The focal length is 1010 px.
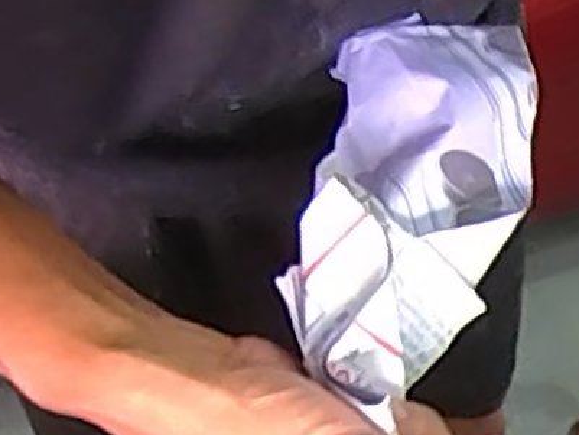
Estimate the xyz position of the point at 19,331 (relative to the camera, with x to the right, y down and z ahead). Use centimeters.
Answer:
(-9.3, 4.0, 36.3)

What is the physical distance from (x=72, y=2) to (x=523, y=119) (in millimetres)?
228

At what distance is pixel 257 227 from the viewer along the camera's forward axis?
0.621m

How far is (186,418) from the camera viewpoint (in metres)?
0.337

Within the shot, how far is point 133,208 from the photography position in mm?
583

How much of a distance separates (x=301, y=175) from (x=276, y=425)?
0.271 metres

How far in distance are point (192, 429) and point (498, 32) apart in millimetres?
255

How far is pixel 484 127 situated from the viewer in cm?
44.0

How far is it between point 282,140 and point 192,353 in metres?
0.215

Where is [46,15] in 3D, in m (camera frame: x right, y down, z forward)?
(-0.068, -0.057, 0.297)

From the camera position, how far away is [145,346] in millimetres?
356

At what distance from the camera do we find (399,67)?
457mm

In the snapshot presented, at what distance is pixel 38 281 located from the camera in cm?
37.7

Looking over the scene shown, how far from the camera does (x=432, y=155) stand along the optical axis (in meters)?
0.427

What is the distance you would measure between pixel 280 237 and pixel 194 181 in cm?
9.1

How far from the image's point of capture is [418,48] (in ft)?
1.525

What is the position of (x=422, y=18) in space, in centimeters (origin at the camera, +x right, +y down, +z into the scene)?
(6.4, -9.6, 48.2)
